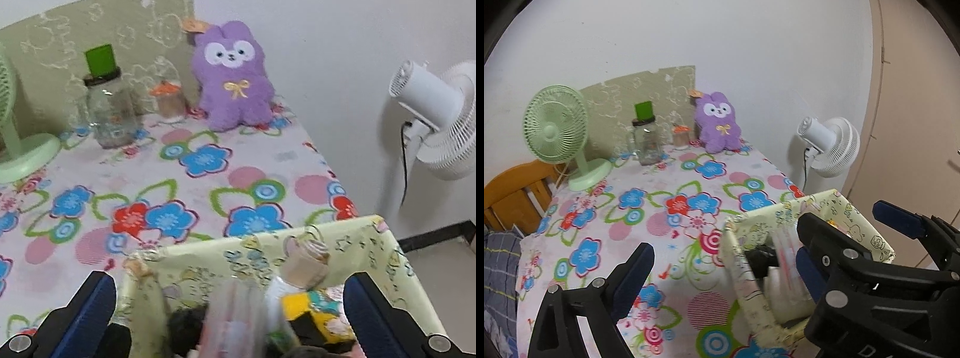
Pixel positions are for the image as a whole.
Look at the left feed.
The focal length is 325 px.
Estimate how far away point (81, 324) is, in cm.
7.9
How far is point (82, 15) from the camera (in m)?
0.546
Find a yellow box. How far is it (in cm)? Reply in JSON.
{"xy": [390, 250], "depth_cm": 20.6}
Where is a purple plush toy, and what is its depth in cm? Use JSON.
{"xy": [233, 78], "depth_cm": 54.7}
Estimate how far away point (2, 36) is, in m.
0.526
